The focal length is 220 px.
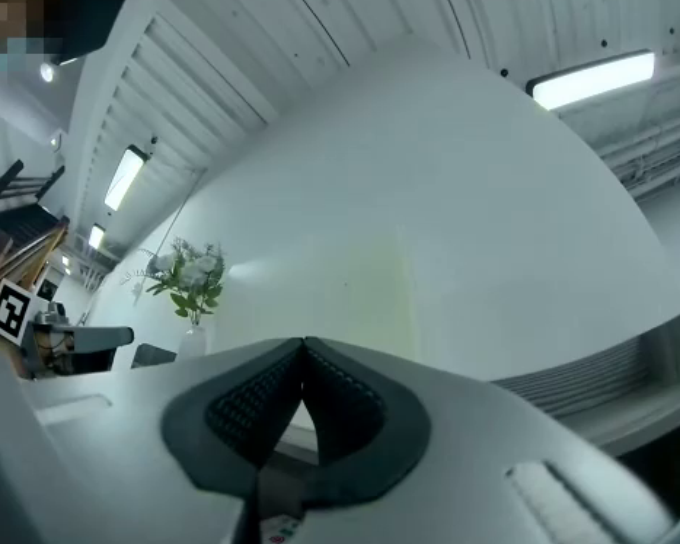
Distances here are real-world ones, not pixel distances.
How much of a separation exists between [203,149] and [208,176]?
1.317 ft

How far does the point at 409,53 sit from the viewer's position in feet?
2.286

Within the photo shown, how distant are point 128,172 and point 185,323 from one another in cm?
171.9

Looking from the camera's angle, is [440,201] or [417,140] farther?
[417,140]

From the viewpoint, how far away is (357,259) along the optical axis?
39.9 cm

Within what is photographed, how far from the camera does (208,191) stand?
1.196 meters

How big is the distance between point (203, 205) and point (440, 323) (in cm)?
132.6

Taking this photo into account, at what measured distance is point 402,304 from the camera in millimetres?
323

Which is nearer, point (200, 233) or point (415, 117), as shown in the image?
point (415, 117)

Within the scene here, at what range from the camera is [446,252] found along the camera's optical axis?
12.59 inches

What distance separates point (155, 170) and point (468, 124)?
263.3 cm

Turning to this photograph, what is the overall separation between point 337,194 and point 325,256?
0.174 metres

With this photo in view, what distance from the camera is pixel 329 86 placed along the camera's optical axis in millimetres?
965

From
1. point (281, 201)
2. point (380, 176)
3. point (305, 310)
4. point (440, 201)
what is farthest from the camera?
point (281, 201)

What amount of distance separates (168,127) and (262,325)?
6.601ft

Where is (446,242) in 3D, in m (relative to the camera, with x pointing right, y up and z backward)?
(0.163, 0.041, -0.325)

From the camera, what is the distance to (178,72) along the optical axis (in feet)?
2.933

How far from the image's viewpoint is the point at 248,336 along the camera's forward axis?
1.458 ft

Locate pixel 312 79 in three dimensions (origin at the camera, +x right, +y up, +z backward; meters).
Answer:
(-0.143, 1.239, -1.082)

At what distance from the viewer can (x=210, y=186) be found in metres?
1.224

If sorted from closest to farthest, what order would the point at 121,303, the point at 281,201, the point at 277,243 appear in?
the point at 277,243 < the point at 281,201 < the point at 121,303

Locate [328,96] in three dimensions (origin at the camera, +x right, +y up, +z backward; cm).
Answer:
(-3.4, 87.0, -88.5)

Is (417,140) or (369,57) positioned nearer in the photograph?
(417,140)
